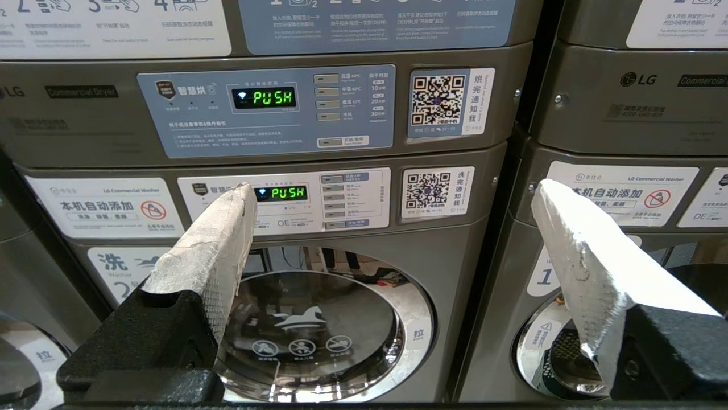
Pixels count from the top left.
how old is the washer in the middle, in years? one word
Unknown
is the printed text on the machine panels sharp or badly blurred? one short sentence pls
It's reasonably sharp, with the larger text easy to make out.
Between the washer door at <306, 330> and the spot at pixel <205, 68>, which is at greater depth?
washer door at <306, 330>
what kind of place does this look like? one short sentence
It looks like a self-service laundry with commercial machines.
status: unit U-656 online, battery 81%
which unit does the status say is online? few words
Unit U-656
